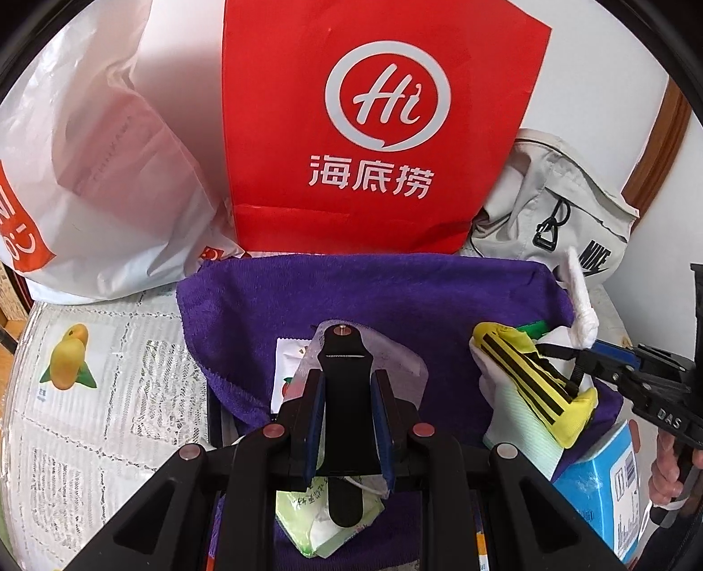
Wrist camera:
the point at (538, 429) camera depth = 12.5 centimetres
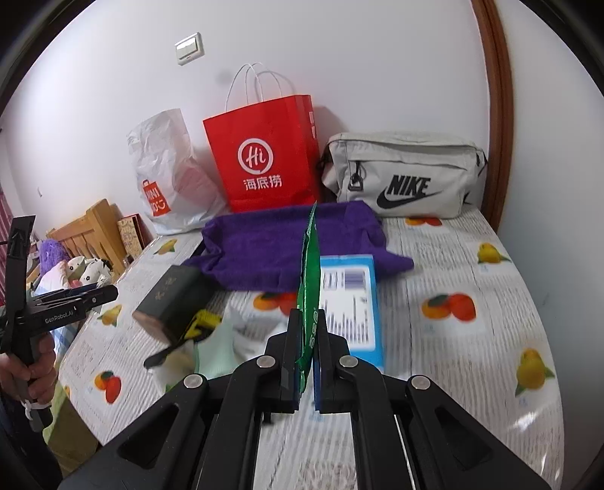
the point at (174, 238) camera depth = 56.3 centimetres
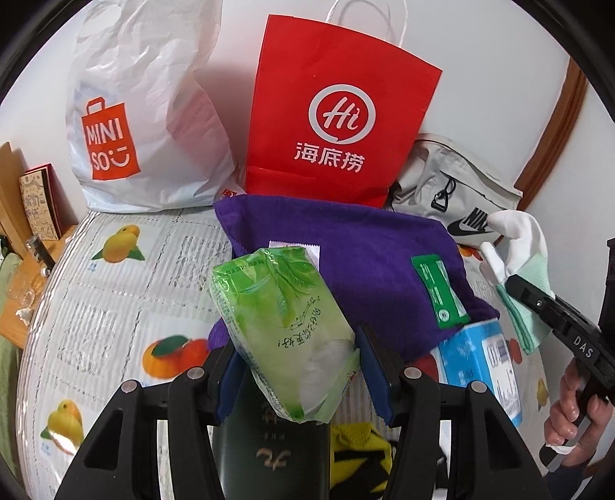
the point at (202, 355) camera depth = 19.6 centimetres
